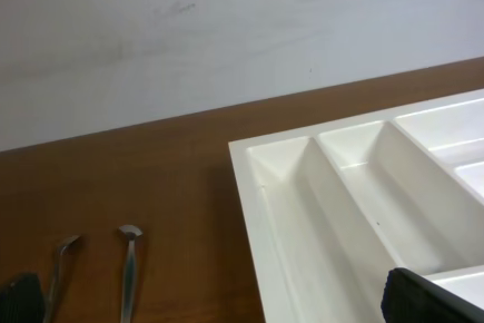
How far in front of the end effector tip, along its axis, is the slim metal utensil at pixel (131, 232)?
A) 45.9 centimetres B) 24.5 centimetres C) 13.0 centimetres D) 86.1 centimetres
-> B) 24.5 centimetres
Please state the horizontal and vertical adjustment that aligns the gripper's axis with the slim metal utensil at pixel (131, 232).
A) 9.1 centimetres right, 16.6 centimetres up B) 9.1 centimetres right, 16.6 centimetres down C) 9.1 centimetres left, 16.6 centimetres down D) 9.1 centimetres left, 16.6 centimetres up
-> C) 9.1 centimetres left, 16.6 centimetres down
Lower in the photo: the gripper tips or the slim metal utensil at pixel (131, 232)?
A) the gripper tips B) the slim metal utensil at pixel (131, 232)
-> A) the gripper tips
